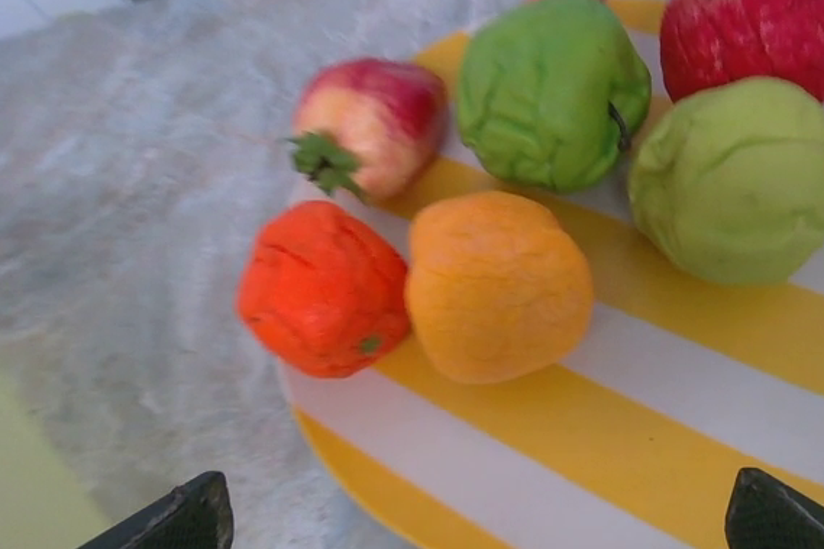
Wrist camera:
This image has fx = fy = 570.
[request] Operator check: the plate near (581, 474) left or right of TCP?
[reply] Right.
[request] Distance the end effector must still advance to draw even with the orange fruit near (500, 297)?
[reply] 8.0 cm.
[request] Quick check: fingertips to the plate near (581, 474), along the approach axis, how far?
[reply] 7.7 cm.
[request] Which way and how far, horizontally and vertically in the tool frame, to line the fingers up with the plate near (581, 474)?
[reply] Right by 3.5 cm, down by 6.7 cm.
